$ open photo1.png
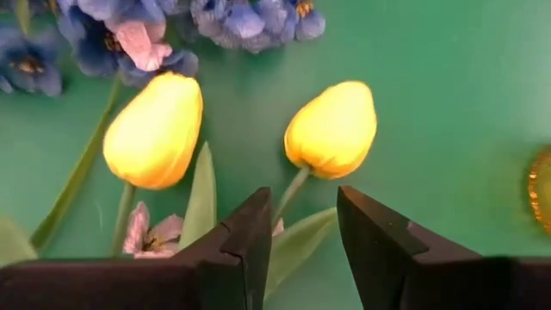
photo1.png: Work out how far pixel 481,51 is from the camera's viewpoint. roughly 0.175 m
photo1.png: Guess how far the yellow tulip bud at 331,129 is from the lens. roughly 0.120 m
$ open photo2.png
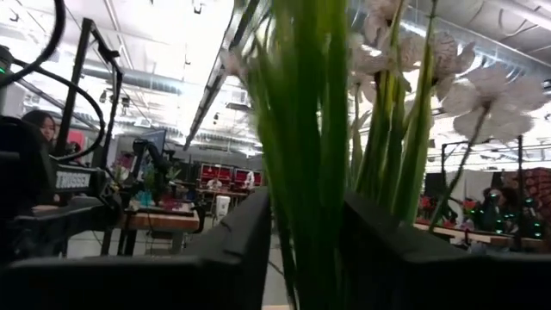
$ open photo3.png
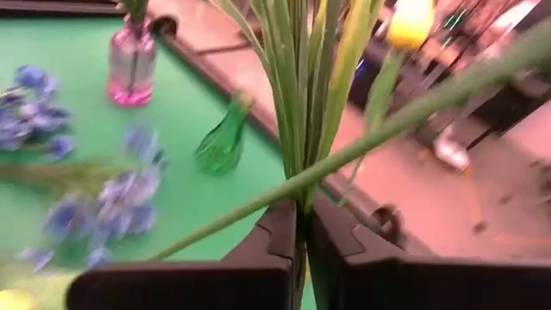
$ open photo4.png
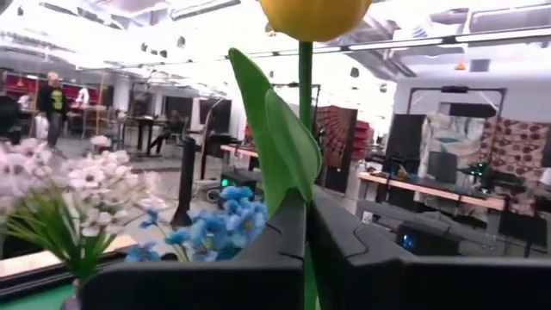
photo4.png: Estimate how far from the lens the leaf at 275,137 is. roughly 0.096 m
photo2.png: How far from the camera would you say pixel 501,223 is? roughly 2.627 m
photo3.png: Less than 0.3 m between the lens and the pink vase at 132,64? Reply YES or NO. NO
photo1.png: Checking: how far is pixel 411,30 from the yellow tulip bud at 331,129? roughly 0.101 m
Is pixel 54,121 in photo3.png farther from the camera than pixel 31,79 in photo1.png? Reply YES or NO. YES
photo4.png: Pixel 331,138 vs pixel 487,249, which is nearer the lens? pixel 487,249
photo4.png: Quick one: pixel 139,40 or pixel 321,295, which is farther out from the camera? pixel 139,40
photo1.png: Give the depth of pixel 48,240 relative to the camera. roughly 0.123 m
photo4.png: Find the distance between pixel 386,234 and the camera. roughly 2.920 m
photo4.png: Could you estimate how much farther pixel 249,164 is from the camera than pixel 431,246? roughly 1.605 m
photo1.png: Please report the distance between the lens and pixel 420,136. roughly 0.162 m
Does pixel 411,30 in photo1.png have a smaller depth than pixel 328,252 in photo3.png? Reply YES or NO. NO
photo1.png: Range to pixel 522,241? roughly 0.161 m
